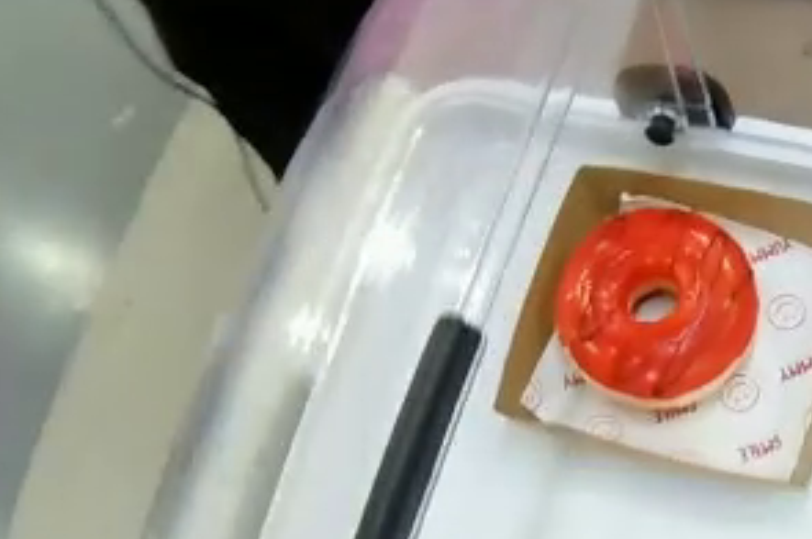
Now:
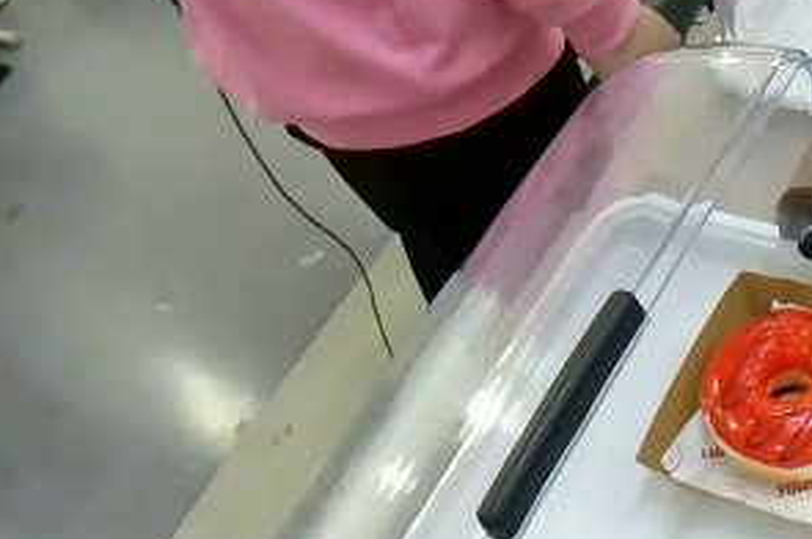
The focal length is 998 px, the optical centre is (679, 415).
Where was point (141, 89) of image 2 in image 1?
out of view
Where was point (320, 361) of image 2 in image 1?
[152, 219]
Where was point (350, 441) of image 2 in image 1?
[176, 506]
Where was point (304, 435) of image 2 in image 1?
[148, 301]
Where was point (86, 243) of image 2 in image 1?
out of view
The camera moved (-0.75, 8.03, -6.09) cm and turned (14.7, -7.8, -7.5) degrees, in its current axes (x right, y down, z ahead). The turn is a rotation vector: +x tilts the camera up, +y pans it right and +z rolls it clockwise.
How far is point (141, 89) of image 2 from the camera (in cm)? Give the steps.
Same point in image 1: out of view, so can't triangulate
Estimated depth: about 268.8 cm
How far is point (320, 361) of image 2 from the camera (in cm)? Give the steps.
Same point in image 1: (152, 219)
Lens distortion: too large to triangulate
Estimated depth: about 190.4 cm
